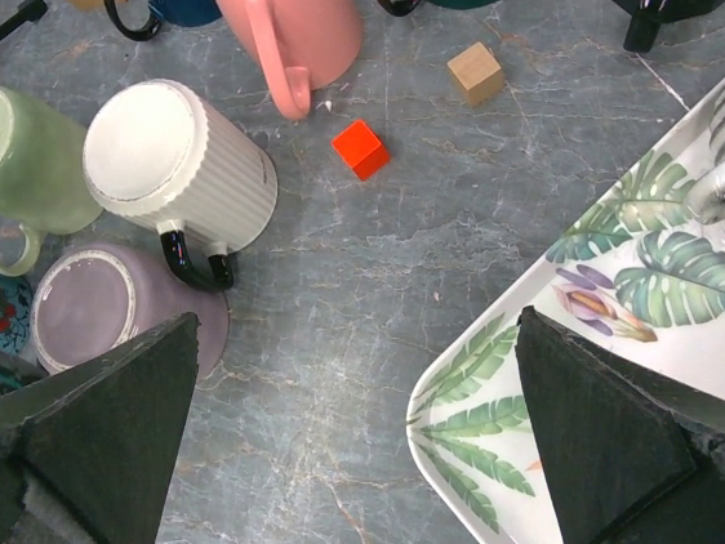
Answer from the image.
<question>Scanning the image right to left, which of the orange cube at (355, 143) or the mug at (5, 142) would the arm reach last? Answer in JSON.</question>
<answer>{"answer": "the mug"}</answer>
<question>Sweeping the mug at (5, 142) closer to the orange cube at (355, 143): fingers go on which side of the mug at (5, 142), right or left, in the camera view? Answer in JSON.</question>
<answer>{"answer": "left"}</answer>
